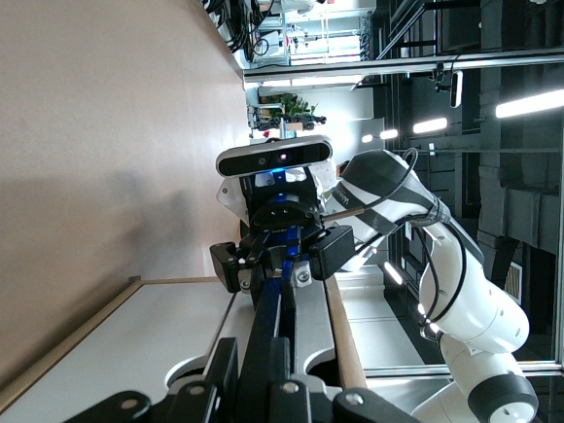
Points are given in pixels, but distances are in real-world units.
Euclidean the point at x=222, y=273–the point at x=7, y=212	15.6 cm
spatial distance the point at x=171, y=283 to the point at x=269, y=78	111.9 cm
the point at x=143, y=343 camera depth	26.1 cm
